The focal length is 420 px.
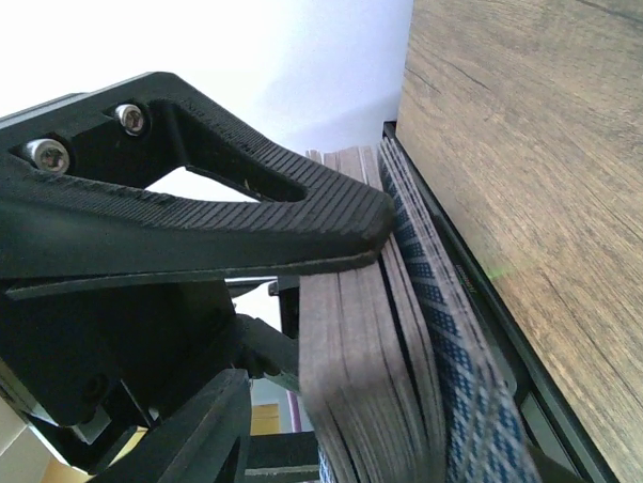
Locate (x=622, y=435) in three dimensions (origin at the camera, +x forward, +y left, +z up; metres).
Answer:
(0.197, -0.145, -0.093)

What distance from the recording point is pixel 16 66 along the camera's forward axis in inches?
18.51

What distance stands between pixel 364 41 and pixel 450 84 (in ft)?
0.613

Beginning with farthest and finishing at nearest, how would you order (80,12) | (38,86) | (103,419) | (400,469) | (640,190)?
1. (38,86)
2. (80,12)
3. (640,190)
4. (103,419)
5. (400,469)

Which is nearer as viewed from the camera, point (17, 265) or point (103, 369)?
point (17, 265)

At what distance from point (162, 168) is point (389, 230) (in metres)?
0.062

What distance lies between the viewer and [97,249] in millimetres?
69

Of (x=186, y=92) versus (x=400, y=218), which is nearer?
(x=400, y=218)

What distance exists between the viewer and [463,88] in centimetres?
33.4

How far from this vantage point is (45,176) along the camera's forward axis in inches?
2.83

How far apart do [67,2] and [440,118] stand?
1.336 ft

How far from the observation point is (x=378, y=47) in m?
0.506

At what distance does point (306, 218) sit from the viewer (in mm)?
71

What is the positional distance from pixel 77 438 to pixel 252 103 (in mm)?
471

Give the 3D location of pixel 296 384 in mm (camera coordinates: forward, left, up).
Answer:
(134, 8, -46)

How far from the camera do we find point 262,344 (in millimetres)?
147

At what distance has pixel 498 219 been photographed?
296 mm

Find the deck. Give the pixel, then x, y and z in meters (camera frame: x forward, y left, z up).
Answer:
[360, 359], at (0.055, -0.005, -0.016)
